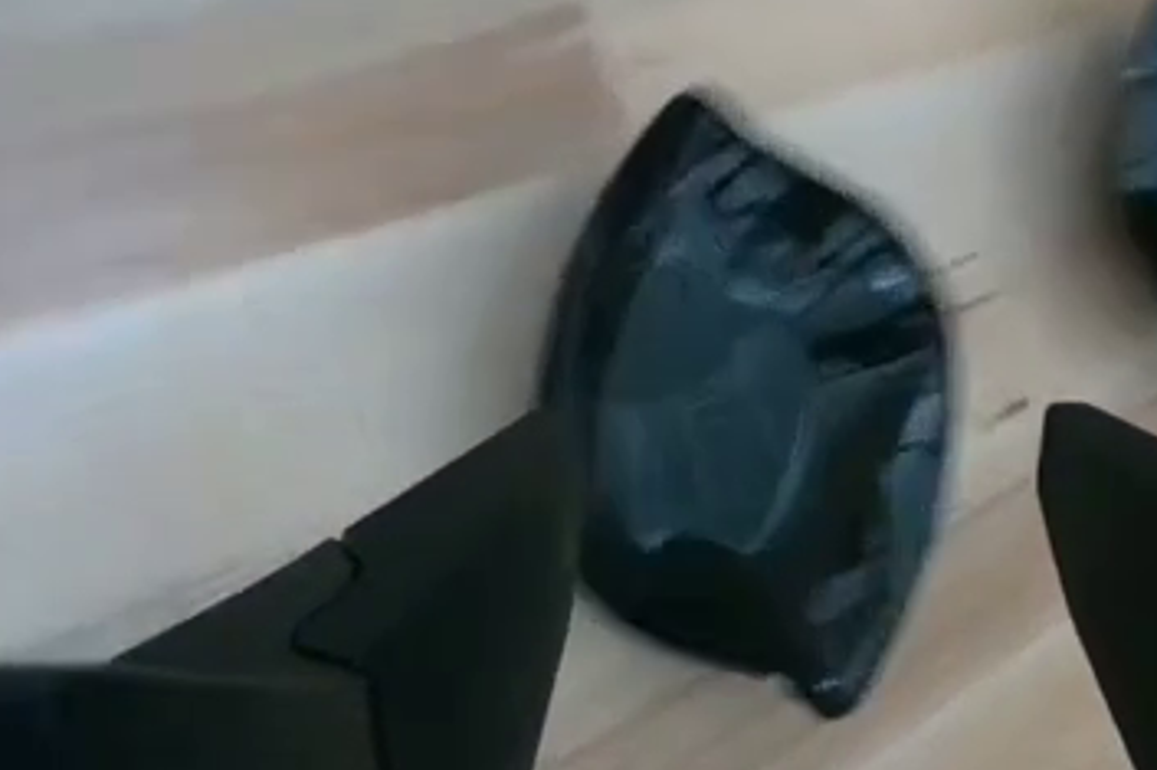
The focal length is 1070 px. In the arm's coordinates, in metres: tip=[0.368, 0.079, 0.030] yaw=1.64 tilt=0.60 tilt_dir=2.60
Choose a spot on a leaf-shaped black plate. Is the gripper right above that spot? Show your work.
Leaf-shaped black plate: pixel (758, 414)
Where the gripper would land: (627, 447)
Gap right in the image ≈ 0.024 m
Gap up in the image ≈ 0.005 m
Image right, in the arm's axes = (cos(yaw), sin(yaw)) = (cos(1.64), sin(1.64)) = (-0.069, 0.998)
Image up, in the arm's axes = (-sin(yaw), cos(yaw)) = (-0.998, -0.069)
Move = gap right * image right + gap up * image up = 0.024 * (-0.069, 0.998) + 0.005 * (-0.998, -0.069) = (-0.007, 0.024) m
Goal = tip + move = (0.368, 0.079) + (-0.007, 0.024) = (0.361, 0.103) m
Length of the move = sqrt((-0.007)^2 + 0.024^2) = 0.025 m
Lined up (within 0.02 m)? 0.025 >= 0.02, so no
